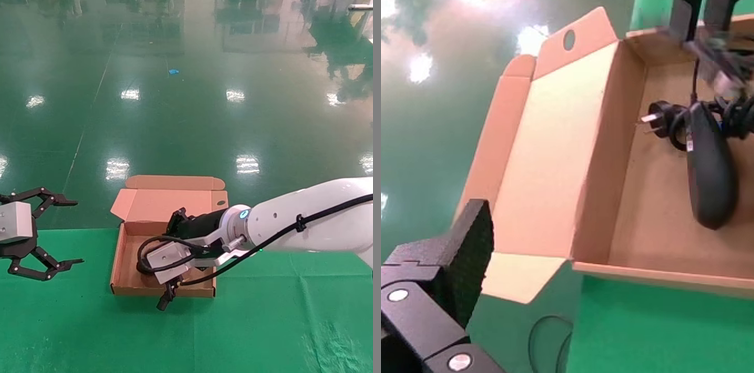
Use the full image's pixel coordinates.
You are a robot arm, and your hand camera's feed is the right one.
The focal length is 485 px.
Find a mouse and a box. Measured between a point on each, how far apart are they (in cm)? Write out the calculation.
Mouse: at (710, 170), depth ≈ 37.0 cm
Box: at (623, 157), depth ≈ 47.7 cm
Difference across the image ≈ 6.7 cm
Depth difference = 47.7 - 37.0 = 10.7 cm
Straight-line distance = √(difference across the image² + depth difference²) = √(6.7² + 10.7²) = 12.6 cm
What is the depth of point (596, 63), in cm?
50.7
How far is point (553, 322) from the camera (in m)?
1.340
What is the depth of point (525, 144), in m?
0.535
